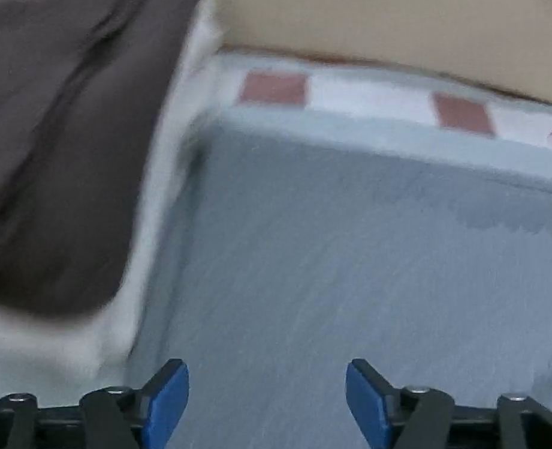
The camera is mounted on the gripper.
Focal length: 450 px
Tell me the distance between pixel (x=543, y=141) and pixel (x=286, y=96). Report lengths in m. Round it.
0.26 m.
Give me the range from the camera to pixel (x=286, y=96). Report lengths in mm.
414 mm.
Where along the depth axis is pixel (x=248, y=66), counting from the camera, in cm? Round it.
45 cm.
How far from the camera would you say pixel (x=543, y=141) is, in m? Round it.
0.39 m.
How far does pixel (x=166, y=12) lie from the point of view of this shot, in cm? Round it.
28 cm.
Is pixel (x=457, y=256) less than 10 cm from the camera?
No.
